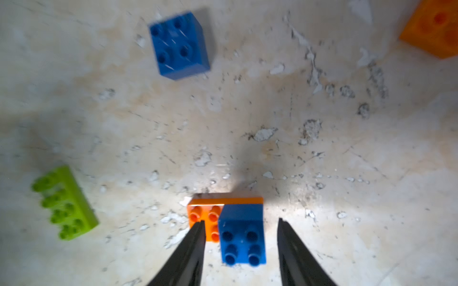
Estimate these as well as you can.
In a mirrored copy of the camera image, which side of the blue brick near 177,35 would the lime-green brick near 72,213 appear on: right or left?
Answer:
Right
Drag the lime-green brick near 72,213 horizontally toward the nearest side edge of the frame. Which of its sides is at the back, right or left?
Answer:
Right
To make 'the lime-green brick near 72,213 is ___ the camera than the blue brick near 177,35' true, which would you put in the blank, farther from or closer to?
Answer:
Farther from
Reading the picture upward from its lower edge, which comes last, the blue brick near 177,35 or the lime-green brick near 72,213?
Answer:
The blue brick
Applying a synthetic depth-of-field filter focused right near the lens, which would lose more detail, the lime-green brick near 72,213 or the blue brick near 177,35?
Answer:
The lime-green brick
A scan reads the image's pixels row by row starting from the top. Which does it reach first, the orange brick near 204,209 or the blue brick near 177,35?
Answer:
The blue brick
